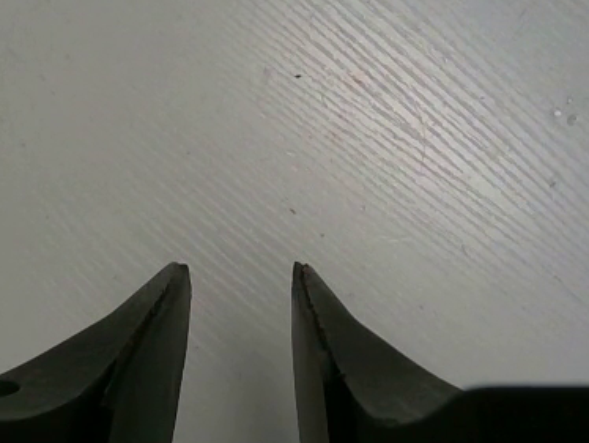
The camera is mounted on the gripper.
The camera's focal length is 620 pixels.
Identify the one closer to the camera: the surface at x=77, y=235 or the surface at x=144, y=325. Answer in JSON.
Answer:
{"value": "surface at x=144, y=325"}
Which is closer to the camera if you compare the surface at x=504, y=197 and the surface at x=440, y=387? Answer in JSON.
Answer:
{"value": "surface at x=440, y=387"}
Roughly how far is the surface at x=77, y=235 from the surface at x=440, y=387 in the actual scene, in centimeters? Answer in JSON.
Answer:
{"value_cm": 18.4}
